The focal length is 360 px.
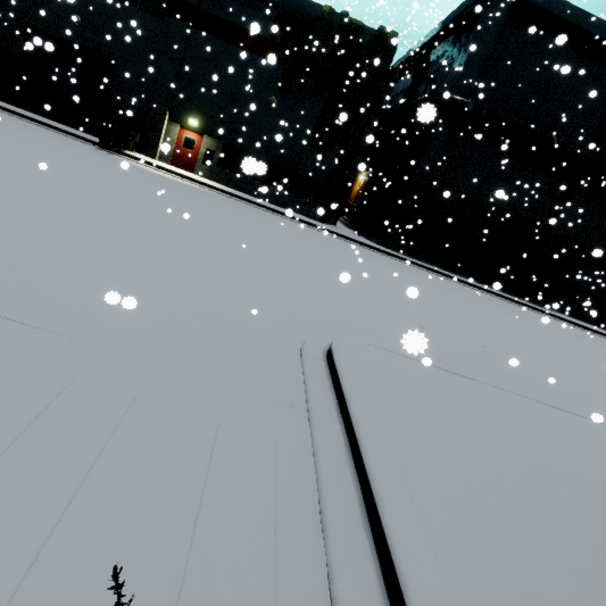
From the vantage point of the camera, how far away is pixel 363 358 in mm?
5665

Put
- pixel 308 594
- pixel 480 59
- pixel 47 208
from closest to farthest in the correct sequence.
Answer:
1. pixel 308 594
2. pixel 47 208
3. pixel 480 59

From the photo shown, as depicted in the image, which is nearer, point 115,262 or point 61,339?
point 61,339

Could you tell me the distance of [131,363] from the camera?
12.5ft

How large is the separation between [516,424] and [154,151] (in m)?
22.4

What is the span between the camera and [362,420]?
159 inches

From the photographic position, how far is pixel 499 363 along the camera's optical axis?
31.0 feet

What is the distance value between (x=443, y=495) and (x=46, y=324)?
436 cm

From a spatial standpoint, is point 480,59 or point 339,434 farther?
point 480,59

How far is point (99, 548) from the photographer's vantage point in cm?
218

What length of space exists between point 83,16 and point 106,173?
42.6 ft

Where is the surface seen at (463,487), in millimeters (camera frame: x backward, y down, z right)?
(-3716, 1776, 1545)

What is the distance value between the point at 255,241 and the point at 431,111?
29.7 feet

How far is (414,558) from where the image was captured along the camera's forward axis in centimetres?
267

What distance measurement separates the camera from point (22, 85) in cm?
1968

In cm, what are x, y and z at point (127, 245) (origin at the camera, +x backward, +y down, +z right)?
(-703, -117, -350)

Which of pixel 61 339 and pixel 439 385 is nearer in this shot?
pixel 61 339

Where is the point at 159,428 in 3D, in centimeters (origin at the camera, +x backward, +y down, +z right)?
(-318, 109, -126)

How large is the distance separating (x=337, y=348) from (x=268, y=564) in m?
3.28

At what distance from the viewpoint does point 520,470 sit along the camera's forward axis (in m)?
4.44

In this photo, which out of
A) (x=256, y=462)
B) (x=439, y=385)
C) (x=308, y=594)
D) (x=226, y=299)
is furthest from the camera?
(x=226, y=299)

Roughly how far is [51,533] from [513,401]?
6637 millimetres

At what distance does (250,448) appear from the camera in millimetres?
3406
